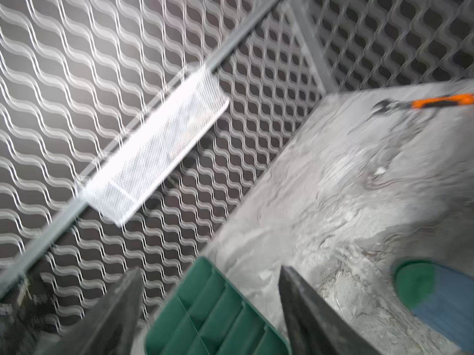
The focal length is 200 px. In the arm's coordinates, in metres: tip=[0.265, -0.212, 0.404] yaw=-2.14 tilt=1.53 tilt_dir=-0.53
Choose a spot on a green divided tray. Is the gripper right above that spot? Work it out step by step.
Green divided tray: at (209, 322)
Spot straight below the gripper: below the picture
Offset right in the picture: about -0.246 m
Offset up in the picture: about 0.161 m
Picture right, in the arm's axes = (cos(yaw), sin(yaw)) = (cos(-2.14), sin(-2.14)) = (-0.539, -0.842)
Picture up, in the arm's axes = (-sin(yaw), cos(yaw)) = (0.842, -0.539)
Move = offset right * picture right + offset up * picture up = -0.246 * (-0.539, -0.842) + 0.161 * (0.842, -0.539) = (0.268, 0.120) m
New position = tip + move = (0.265, -0.212) + (0.268, 0.120) = (0.533, -0.092) m
Distance to move = sqrt(0.268^2 + 0.120^2) = 0.294 m
Lined up (within 0.02 m)? 0.294 >= 0.02, so no
